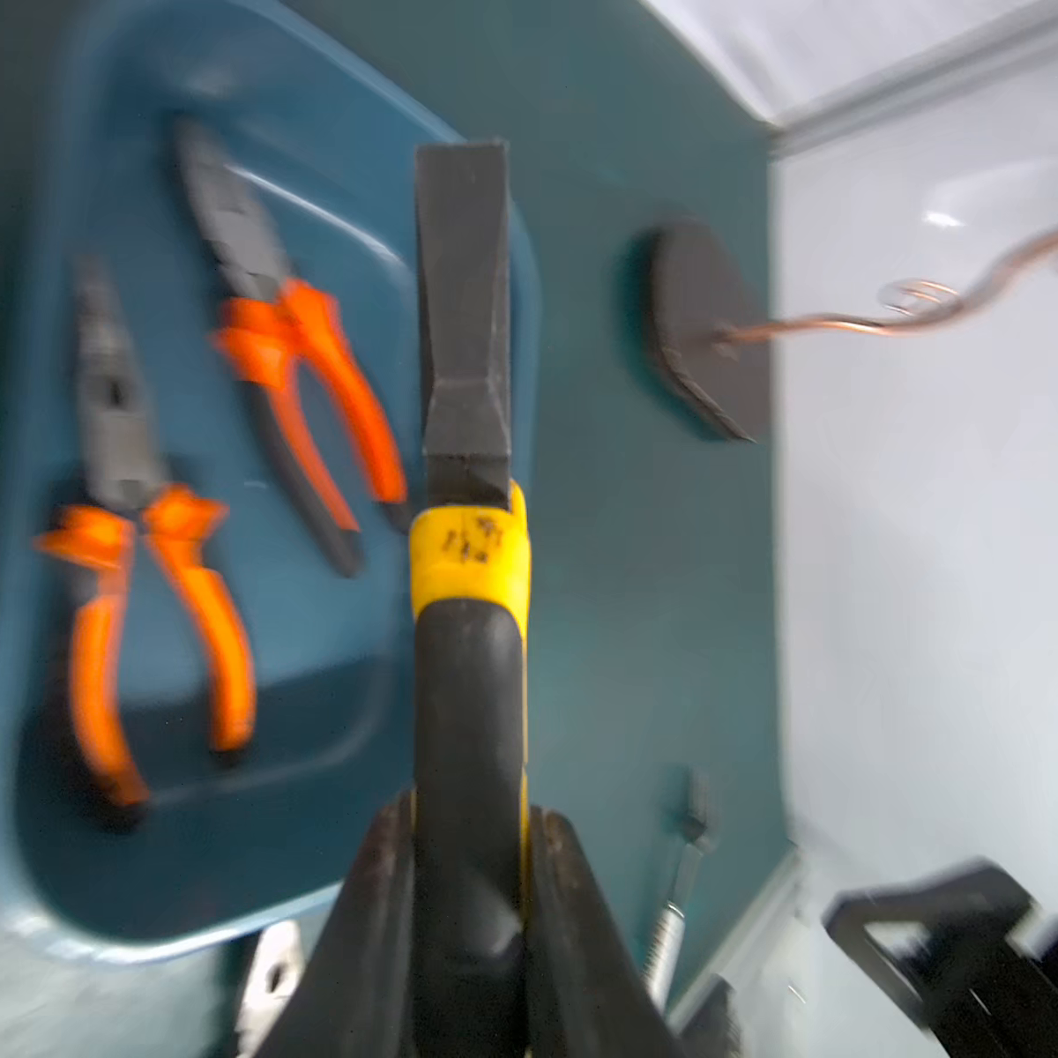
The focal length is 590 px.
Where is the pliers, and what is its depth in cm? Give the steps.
Pixel: (281, 328)
Opposite edges: (231, 362), (337, 315)
Apparent span = √((337 - 231)² + (362 - 315)²) = 116 px
Actual span ≈ 4.5 cm
Distance from the camera = focal length × actual span / apparent span = 590 × 4.5 / 116 = 22.9 cm
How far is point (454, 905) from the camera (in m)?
0.076
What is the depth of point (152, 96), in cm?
18.3
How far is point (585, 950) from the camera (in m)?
0.065
